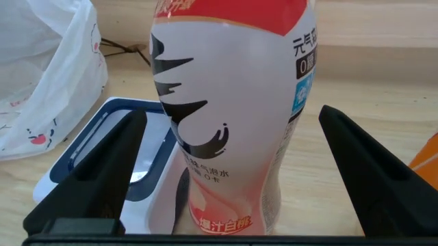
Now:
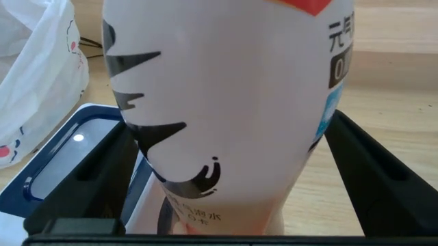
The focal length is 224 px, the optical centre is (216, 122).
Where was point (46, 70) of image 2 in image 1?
[75, 68]
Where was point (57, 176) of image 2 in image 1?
hidden
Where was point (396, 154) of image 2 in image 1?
[388, 142]
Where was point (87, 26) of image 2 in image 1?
[103, 27]
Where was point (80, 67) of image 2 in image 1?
[100, 65]
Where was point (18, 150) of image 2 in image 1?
[52, 139]
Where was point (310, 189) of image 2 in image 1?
[308, 172]
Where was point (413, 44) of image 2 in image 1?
[413, 38]
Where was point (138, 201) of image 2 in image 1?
[161, 174]
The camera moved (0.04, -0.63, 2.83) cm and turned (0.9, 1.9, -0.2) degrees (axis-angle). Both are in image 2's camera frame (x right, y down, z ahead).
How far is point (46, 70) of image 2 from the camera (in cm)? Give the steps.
Match in image 1: (75, 68)
Lens distortion: small
Without the rotation = (75, 68) rotated by (-0.9, -1.9, 0.2) degrees = (65, 70)
Parallax in x = 65 - 46 = 19 px
Pixels from centre = 65 - 216 = -151 px
Depth = (focal length * move right - pixels from centre * move ahead) / parallax = (224 * 0.04 - (-151) * 2.83) / 19 = (8.96 - (-427.33)) / 19 = 436.29 / 19 = 23.0 cm
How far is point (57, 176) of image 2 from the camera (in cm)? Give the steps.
Match in image 1: hidden, so can't triangulate
Depth by eye ≈ 14.9 cm
